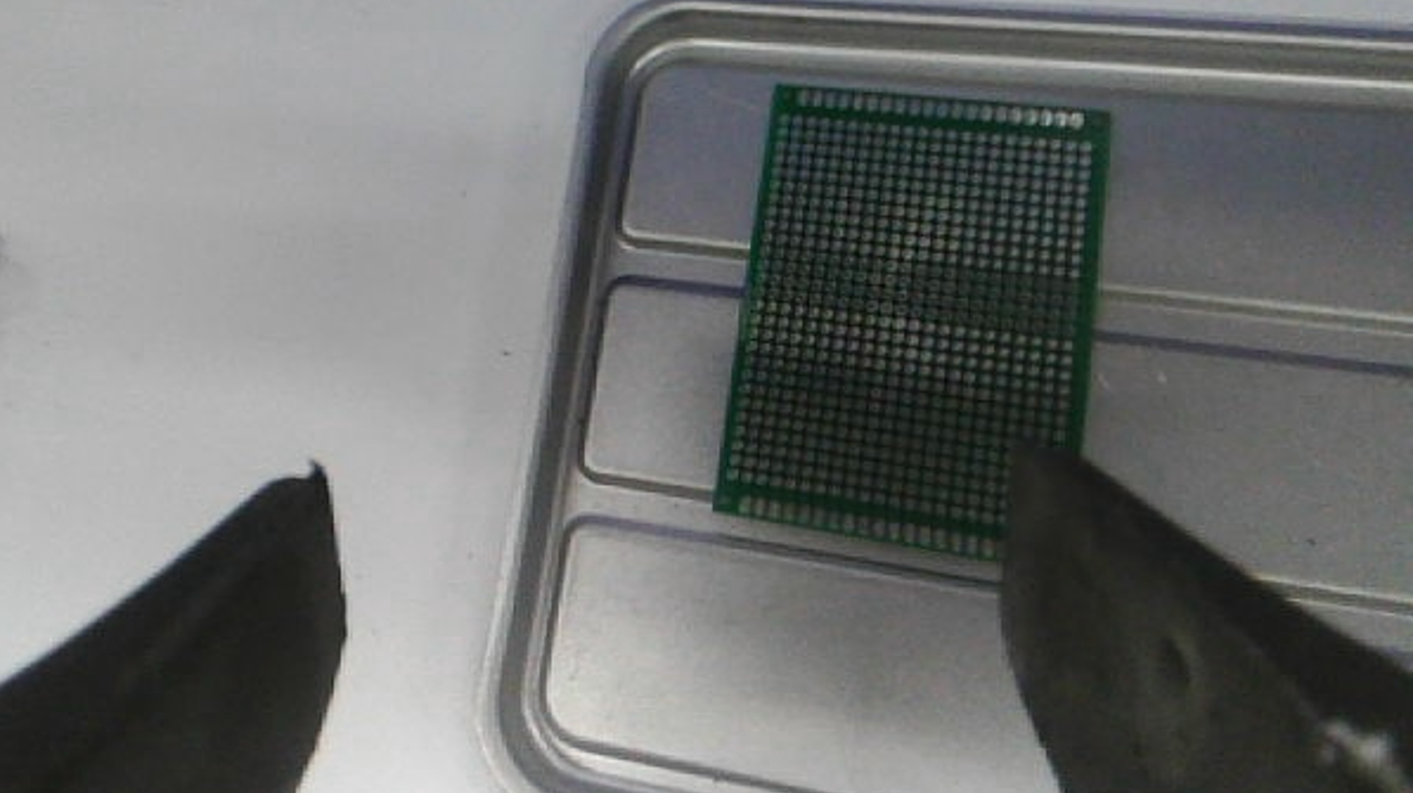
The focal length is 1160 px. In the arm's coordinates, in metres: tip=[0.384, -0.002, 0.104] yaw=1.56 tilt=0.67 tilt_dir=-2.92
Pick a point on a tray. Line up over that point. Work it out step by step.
Tray: pixel (699, 666)
Where the gripper would land: (773, 562)
Gap right in the image ≈ -0.014 m
Gap up in the image ≈ -0.016 m
Image right, in the arm's axes = (cos(yaw), sin(yaw)) = (cos(1.56), sin(1.56)) = (0.011, 1.000)
Image up, in the arm's axes = (-sin(yaw), cos(yaw)) = (-1.000, 0.011)
Move = gap right · image right + gap up · image up = -0.014 · (0.011, 1.000) + (-0.016) · (-1.000, 0.011) = (0.016, -0.014) m
New position = tip + move = (0.384, -0.002) + (0.016, -0.014) = (0.400, -0.016) m
Distance to move = √(0.016² + (-0.014)²) = 0.021 m
Lined up to begin with (within 0.02 m)? 0.021 ≥ 0.02, so no
